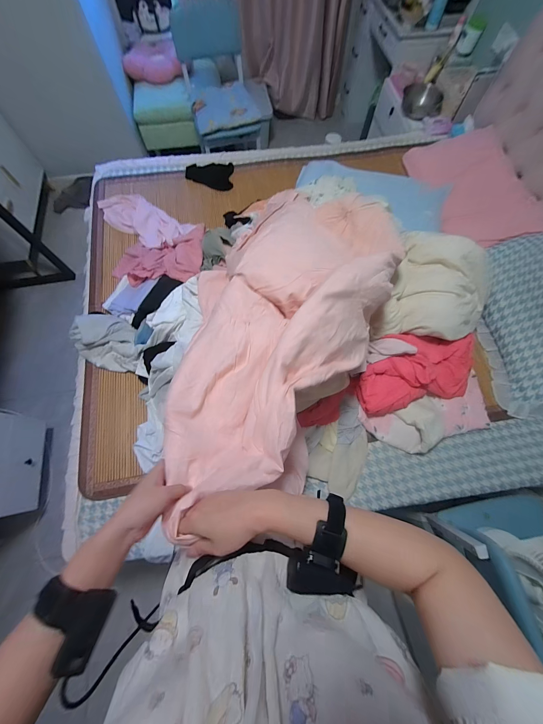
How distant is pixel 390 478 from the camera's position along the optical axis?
2.987 ft

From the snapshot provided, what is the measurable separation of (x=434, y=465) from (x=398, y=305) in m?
0.591

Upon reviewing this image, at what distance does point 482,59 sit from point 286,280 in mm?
2079

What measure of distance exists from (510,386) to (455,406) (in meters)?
0.251

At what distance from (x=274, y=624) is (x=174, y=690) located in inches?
3.34

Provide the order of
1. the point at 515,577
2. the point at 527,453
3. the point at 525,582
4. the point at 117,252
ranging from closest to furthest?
the point at 515,577
the point at 525,582
the point at 527,453
the point at 117,252

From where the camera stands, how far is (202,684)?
8.06 inches

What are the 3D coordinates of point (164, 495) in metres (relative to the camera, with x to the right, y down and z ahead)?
(-0.159, 0.200, 0.399)

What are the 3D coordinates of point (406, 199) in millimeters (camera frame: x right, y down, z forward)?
(653, -785, 1294)

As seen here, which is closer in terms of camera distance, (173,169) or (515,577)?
(515,577)

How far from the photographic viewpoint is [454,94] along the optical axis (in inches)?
63.06

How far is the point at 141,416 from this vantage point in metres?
0.973

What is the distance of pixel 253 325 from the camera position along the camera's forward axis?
2.234 feet

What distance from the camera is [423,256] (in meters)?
1.022

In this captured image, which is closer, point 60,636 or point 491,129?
point 60,636

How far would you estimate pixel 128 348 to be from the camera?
101.9cm

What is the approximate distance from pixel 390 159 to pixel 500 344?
115.7cm

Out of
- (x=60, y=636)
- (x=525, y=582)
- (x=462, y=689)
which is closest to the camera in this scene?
(x=462, y=689)

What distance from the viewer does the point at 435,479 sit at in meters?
0.915

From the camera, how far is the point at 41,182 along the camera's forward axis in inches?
71.23

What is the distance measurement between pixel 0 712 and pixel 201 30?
286.0 cm

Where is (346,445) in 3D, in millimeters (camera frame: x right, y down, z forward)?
(263, 292, 938)

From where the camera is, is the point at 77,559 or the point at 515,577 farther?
the point at 515,577
